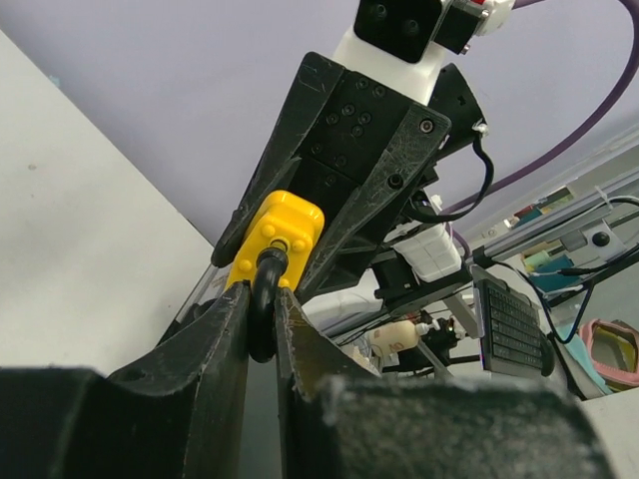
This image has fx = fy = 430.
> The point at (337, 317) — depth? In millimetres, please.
612 millimetres.
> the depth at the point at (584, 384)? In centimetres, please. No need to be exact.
236 centimetres.
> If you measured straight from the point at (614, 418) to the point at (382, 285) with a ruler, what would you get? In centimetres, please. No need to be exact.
227 centimetres.
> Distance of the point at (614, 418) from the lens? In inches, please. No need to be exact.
87 inches.
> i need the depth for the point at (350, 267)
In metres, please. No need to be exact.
0.24 metres.
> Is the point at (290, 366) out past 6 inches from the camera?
No.
